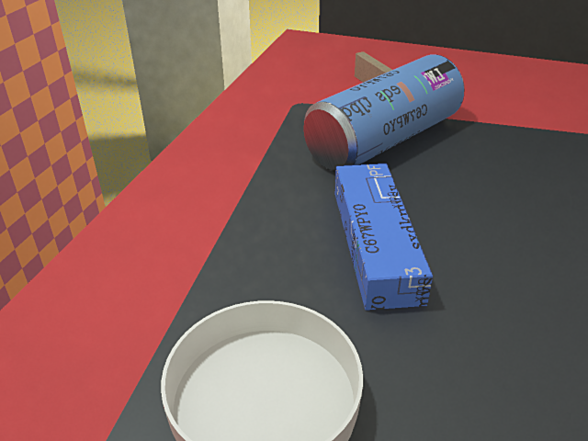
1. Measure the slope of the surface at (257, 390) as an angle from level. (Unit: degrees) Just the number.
0
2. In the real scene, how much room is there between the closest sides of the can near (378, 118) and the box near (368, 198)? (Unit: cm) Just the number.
1.1
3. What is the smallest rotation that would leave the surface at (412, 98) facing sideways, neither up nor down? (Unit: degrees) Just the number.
38
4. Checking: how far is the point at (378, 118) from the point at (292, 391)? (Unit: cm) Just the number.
21.1
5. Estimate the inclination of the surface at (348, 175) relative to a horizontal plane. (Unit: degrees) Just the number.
0
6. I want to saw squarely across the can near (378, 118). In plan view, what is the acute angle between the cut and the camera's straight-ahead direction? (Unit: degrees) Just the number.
42
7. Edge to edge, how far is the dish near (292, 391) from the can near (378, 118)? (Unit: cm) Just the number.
14.4
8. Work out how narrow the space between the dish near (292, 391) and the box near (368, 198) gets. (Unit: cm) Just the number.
3.4
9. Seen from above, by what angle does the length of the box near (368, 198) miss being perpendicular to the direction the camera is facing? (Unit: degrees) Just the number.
85
